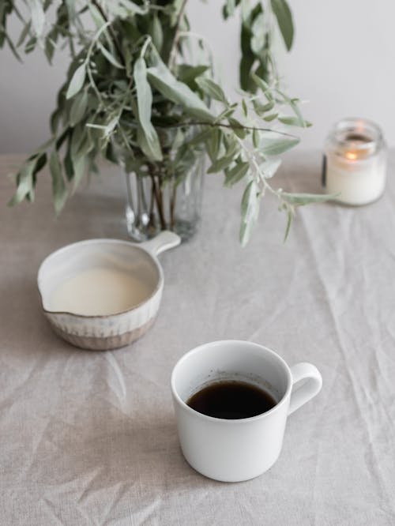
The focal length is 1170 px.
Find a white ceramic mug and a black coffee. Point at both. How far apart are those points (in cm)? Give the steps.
White ceramic mug: pixel (241, 434), depth ≈ 82.3 cm
Black coffee: pixel (231, 400), depth ≈ 87.6 cm
Offset in the image plane ≈ 1.8 cm
Depth offset = 87.6 - 82.3 = 5.3 cm
Straight-line distance = sqrt(offset in the image plane^2 + depth offset^2) = sqrt(1.8^2 + 5.3^2) = 5.6 cm
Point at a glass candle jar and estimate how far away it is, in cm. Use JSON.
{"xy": [355, 162], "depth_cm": 116.4}
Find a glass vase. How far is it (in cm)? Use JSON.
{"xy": [164, 203], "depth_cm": 112.3}
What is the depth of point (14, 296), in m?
1.056
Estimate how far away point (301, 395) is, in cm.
88.0
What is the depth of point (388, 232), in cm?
113.7
